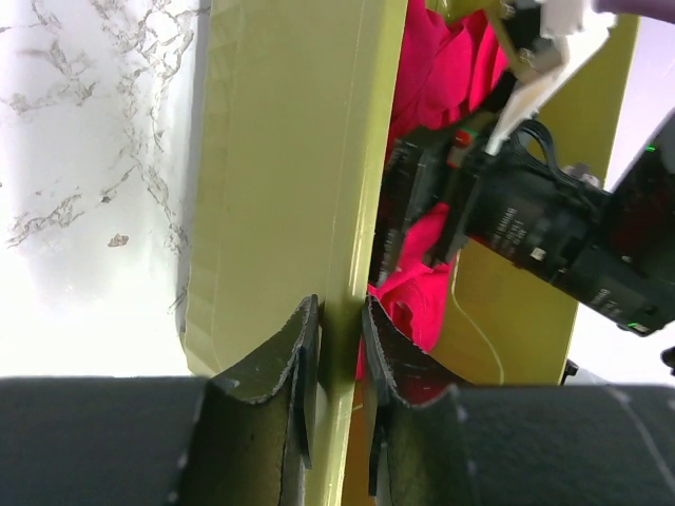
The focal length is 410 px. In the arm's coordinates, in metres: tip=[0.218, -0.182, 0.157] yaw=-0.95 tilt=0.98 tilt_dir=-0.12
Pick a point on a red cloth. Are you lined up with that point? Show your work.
Red cloth: pixel (450, 65)
Where the gripper would land if it went straight down: (280, 286)
Error right in the image ≈ 0.195 m
Error up in the image ≈ 0.123 m
Image right, in the arm's axes = (cos(yaw), sin(yaw)) = (cos(-0.95), sin(-0.95)) = (0.582, -0.813)
Image up, in the arm's axes = (-sin(yaw), cos(yaw)) = (0.813, 0.582)
Move = error right × image right + error up × image up = 0.195 × (0.582, -0.813) + 0.123 × (0.813, 0.582) = (0.213, -0.087) m
Goal = tip + move = (0.218, -0.182) + (0.213, -0.087) = (0.431, -0.269) m
Length of the move = √(0.213² + (-0.087)²) = 0.230 m
Lined up (within 0.02 m)? 0.230 ≥ 0.02, so no
